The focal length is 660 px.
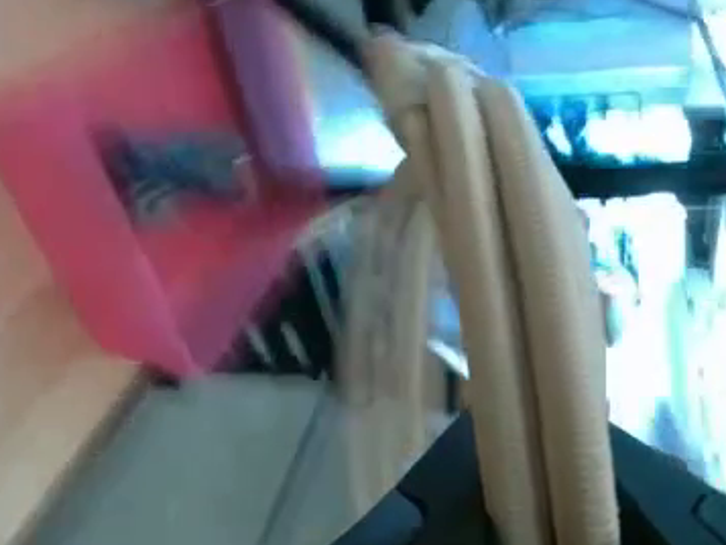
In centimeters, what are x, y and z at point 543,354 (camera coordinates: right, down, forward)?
(1.9, 0.9, 6.8)

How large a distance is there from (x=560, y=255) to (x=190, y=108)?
43.7cm

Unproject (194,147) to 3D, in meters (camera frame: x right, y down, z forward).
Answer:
(-0.109, -0.082, 0.464)

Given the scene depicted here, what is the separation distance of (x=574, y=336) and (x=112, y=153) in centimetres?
38.1

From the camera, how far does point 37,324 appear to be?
0.36 meters

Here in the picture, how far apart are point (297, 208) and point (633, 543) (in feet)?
1.78

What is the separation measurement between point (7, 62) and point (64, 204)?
0.07 meters

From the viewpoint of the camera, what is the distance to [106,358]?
40.6 centimetres

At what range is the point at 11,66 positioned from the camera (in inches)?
13.86

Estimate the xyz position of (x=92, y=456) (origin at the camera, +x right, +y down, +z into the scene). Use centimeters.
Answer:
(-15.1, 10.5, 39.4)

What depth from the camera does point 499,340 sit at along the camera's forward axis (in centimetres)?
7.0

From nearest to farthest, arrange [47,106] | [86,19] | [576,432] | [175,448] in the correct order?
1. [576,432]
2. [47,106]
3. [86,19]
4. [175,448]

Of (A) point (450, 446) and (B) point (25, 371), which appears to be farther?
(B) point (25, 371)

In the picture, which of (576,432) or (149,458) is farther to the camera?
(149,458)

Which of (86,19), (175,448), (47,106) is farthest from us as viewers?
(175,448)

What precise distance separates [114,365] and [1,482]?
0.09m

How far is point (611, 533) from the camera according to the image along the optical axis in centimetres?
6.4

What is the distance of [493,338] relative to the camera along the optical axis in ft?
0.23

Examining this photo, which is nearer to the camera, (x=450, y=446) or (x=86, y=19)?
(x=450, y=446)

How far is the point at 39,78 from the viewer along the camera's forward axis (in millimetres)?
366

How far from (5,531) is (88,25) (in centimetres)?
26.9

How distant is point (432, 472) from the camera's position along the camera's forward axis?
3.04 inches

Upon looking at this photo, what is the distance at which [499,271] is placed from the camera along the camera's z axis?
72 mm
